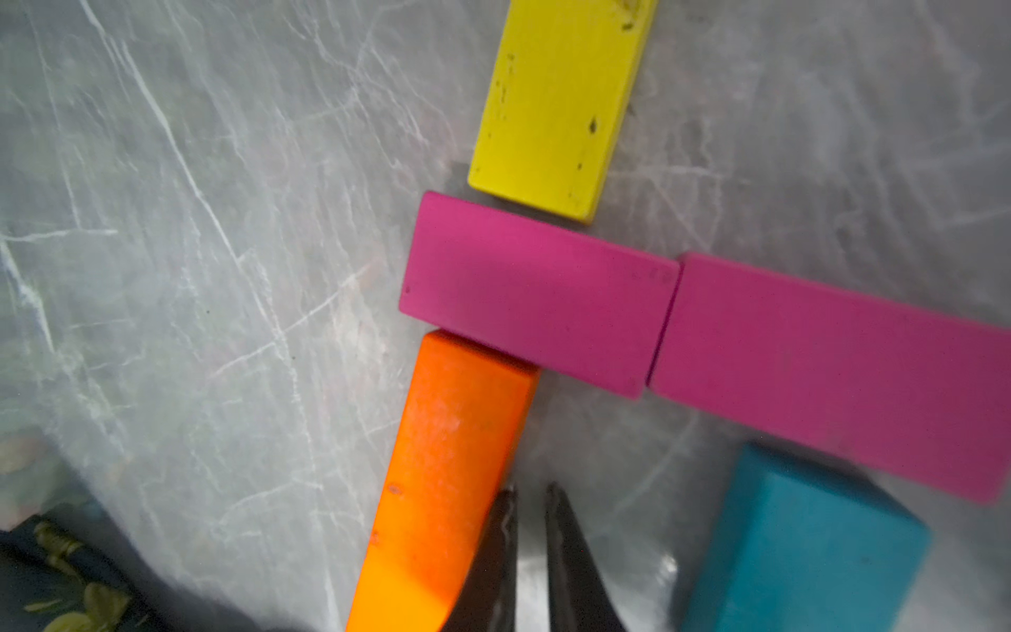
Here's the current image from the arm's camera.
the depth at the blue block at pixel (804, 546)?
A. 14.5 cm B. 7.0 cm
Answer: B.
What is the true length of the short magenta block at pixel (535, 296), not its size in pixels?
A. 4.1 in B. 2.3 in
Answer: B.
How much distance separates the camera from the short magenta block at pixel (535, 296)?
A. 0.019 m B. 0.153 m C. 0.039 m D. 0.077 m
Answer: D.
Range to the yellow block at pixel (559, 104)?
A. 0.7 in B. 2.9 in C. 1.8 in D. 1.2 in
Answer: B.
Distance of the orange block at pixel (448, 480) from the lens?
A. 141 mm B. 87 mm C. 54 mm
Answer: B.
